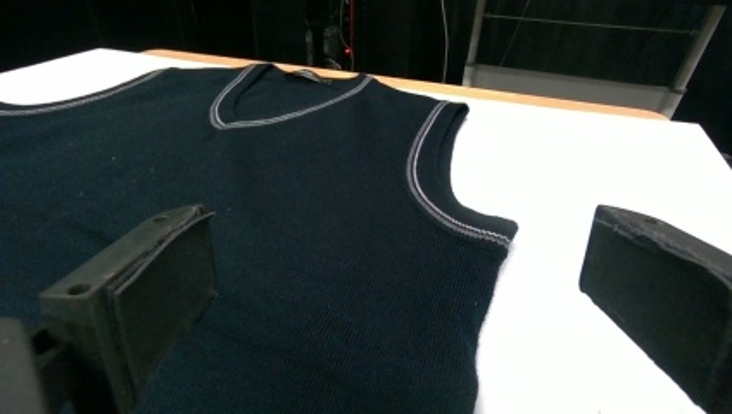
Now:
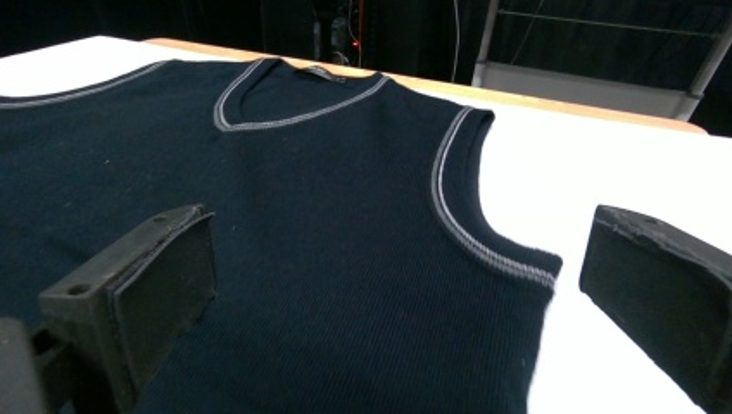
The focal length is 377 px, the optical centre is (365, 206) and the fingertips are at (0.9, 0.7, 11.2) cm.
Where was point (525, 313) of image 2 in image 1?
[481, 266]
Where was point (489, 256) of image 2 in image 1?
[454, 223]
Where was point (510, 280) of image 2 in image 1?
[470, 241]
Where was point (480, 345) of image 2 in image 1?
[440, 292]
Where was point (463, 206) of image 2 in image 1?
[434, 185]
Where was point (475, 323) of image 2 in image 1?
[437, 276]
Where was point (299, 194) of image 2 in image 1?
[288, 180]
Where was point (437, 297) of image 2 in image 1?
[407, 258]
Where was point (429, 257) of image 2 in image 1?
[401, 227]
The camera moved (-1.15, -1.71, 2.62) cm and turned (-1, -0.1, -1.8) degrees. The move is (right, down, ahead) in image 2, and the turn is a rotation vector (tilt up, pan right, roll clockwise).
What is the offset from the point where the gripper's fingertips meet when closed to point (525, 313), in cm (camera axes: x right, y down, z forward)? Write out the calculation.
Match in image 1: (481, 266)
Lens distortion: small
Without the rotation = (481, 266) rotated by (1, 0.1, 1.8) degrees = (480, 263)
Parallax in y = 263 - 313 = -50 px
Pixels from centre = 263 - 206 = 57 px
Depth = (focal length * move down - pixels from centre * move ahead) / parallax = (377 * (-1.71) - 57 * 2.62) / (-50) = (-644.67 - 149.34) / (-50) = -794.01 / (-50) = 15.9 cm
Right of the camera = (x - centre x) * depth / focal length = (525 - 365) * 15.9 / 377 = 6.7 cm
Down from the camera = (y - centre y) * depth / focal length = (313 - 206) * 15.9 / 377 = 4.5 cm
From the fingertips = (right, down, depth) - fingertips = (6.7, 4.5, 15.9) - (0.9, 0.7, 11.2) = (5.8, 3.8, 4.7) cm
Between the fingers? no
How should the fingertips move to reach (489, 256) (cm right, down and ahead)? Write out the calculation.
Match in image 1: (454, 223)
Lens distortion: small
Without the rotation = (454, 223) rotated by (1, 0.1, 1.8) degrees = (454, 219)
Parallax in y = 219 - 256 = -37 px
Pixels from centre = 219 - 206 = 13 px
Depth = (focal length * move down - pixels from centre * move ahead) / parallax = (377 * (-1.71) - 13 * 2.62) / (-37) = (-644.67 - 34.06) / (-37) = -678.73 / (-37) = 18.3 cm
Right of the camera = (x - centre x) * depth / focal length = (489 - 365) * 18.3 / 377 = 6.0 cm
Down from the camera = (y - centre y) * depth / focal length = (256 - 206) * 18.3 / 377 = 2.4 cm
From the fingertips = (right, down, depth) - fingertips = (6.0, 2.4, 18.3) - (0.9, 0.7, 11.2) = (5.1, 1.7, 7.1) cm
Between the fingers? no
